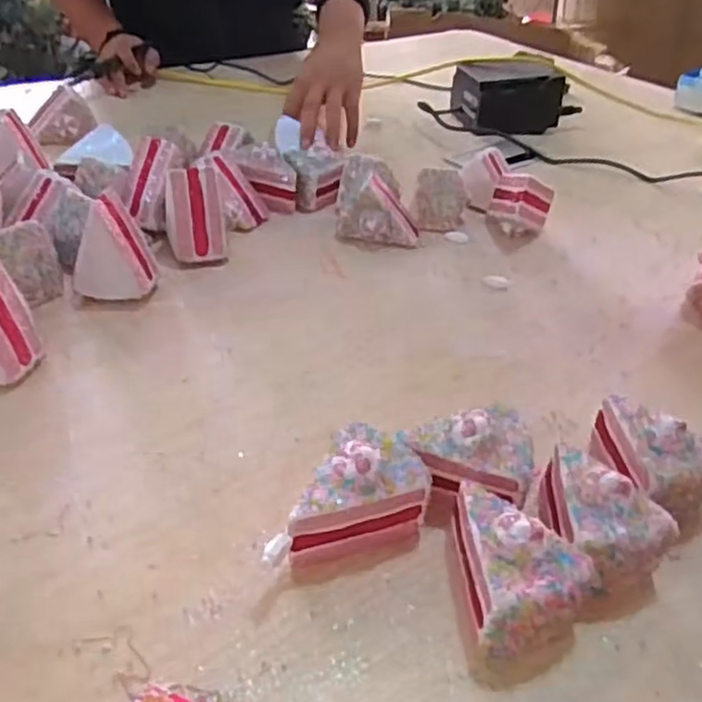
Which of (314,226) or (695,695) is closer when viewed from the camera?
(695,695)

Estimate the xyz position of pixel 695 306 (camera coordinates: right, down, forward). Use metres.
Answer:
(0.342, -0.045, 0.696)

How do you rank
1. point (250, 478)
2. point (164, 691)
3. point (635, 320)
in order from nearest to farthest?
point (164, 691) → point (250, 478) → point (635, 320)

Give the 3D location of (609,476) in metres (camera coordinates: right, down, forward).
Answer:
(0.148, 0.072, 0.401)

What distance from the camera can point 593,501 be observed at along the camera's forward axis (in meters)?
0.401

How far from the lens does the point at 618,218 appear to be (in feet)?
2.790

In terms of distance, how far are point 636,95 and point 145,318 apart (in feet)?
3.450

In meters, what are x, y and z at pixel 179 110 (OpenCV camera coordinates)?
(-0.259, -0.362, 1.057)

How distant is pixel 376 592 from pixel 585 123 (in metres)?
1.069

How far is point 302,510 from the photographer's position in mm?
385

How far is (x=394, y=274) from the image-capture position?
27.66 inches

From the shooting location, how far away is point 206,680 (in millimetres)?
348

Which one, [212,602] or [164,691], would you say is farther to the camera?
[212,602]

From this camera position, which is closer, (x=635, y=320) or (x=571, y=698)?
(x=571, y=698)

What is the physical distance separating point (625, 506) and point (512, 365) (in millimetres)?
206

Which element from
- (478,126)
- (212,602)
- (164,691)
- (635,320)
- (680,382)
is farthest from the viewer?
(478,126)

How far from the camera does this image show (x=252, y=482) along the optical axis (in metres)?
0.458

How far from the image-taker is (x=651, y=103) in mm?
1250

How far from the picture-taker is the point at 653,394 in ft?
1.899

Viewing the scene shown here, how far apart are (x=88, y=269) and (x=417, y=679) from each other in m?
0.421

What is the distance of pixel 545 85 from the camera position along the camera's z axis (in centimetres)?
104.8

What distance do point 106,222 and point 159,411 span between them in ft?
0.583

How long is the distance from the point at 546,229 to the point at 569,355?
234mm
